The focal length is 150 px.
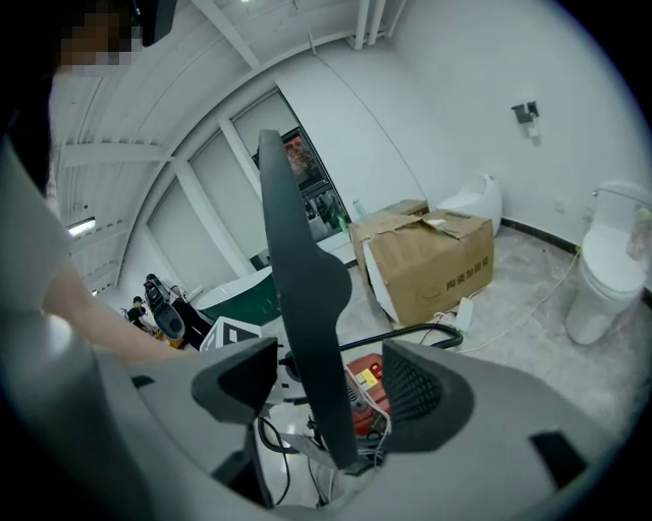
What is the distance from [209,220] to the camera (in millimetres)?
1798

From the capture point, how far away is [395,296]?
767 millimetres

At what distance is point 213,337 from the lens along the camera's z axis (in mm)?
143

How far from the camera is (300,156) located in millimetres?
1707

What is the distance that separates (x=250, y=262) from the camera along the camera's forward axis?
7.241 feet

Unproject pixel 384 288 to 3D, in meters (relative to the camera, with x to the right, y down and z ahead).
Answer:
(0.294, 0.141, 0.761)

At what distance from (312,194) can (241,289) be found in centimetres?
149.7

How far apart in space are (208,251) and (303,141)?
2.140 meters

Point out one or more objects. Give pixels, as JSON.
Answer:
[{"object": "nozzle", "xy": [300, 286]}]

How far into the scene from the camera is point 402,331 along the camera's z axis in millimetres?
860

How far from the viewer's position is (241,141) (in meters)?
1.518

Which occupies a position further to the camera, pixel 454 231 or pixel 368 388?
pixel 454 231

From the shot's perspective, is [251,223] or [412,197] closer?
[412,197]

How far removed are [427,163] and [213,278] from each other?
3494 millimetres

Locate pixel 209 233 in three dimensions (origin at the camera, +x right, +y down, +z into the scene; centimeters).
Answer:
(-170.3, -40.2, 187.2)

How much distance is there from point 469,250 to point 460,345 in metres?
0.510

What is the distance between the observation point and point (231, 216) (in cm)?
190.4

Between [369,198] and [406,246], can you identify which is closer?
[406,246]
